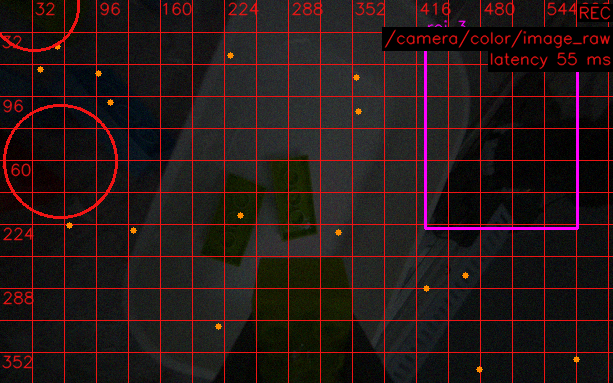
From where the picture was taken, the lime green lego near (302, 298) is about 66 mm away.
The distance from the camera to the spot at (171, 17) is 157 mm.
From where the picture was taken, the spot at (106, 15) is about 148 mm away.
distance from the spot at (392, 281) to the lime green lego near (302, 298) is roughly 117 mm
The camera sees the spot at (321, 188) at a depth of 198 mm.
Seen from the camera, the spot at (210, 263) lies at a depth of 182 mm.
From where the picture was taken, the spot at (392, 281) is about 158 mm away.
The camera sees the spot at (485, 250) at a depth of 261 mm.
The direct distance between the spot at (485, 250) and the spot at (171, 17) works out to 383 mm.
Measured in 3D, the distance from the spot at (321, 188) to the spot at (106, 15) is 195 mm.
